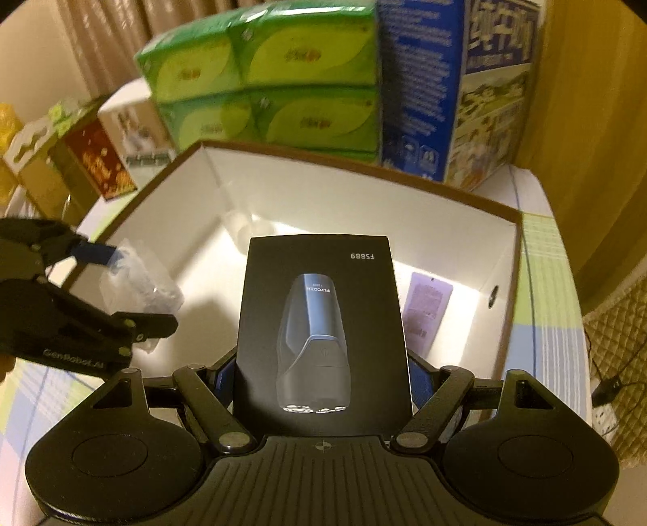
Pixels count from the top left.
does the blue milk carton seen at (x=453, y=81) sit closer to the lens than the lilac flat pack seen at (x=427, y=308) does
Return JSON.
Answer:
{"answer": true}
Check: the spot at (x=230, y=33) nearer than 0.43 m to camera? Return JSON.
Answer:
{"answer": true}
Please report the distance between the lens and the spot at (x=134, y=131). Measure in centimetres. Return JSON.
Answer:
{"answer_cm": 32.1}
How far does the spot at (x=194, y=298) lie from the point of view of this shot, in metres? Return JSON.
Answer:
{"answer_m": 0.311}
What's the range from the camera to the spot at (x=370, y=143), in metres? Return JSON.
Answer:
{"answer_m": 0.287}
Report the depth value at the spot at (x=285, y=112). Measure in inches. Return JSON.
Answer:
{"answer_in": 10.8}
